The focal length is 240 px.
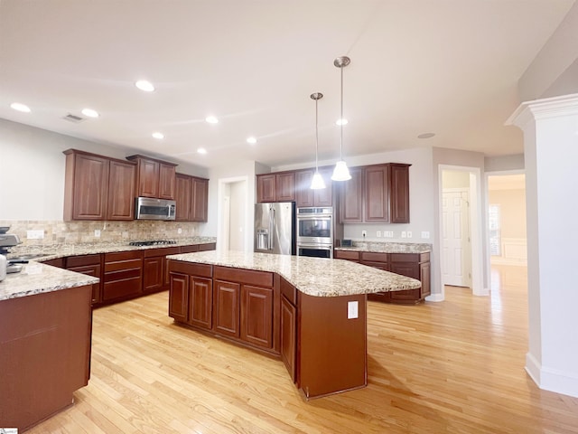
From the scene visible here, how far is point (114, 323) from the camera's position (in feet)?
10.1

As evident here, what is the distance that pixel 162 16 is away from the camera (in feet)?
5.22

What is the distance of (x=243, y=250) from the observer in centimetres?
639

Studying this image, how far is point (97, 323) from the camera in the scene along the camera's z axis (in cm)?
307

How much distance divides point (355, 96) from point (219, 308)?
2.72 meters

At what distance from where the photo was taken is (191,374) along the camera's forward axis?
2047 mm

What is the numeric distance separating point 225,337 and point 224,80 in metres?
2.65

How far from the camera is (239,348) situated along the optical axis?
8.20 ft

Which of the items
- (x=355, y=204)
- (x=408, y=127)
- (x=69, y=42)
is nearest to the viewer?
(x=69, y=42)

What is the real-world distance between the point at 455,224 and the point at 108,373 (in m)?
6.11

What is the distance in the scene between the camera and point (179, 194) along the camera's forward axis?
5.25 m

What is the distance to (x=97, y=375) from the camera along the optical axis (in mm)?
2002

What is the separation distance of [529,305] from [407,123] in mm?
2404

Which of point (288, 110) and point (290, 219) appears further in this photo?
point (290, 219)

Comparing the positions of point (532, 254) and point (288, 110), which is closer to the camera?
point (532, 254)

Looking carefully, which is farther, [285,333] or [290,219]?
[290,219]

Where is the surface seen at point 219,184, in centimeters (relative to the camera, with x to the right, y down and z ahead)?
(-170, -78, 588)

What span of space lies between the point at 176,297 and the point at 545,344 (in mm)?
3616

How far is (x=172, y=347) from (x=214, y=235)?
11.7ft

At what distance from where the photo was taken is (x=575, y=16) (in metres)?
1.51

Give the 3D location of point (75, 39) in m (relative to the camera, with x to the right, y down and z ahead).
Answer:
(-1.58, -1.31, 1.78)

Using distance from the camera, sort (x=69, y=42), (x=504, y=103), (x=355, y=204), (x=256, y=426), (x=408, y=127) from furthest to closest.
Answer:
1. (x=355, y=204)
2. (x=408, y=127)
3. (x=504, y=103)
4. (x=69, y=42)
5. (x=256, y=426)

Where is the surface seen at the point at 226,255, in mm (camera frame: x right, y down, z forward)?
(-806, 493, 3102)
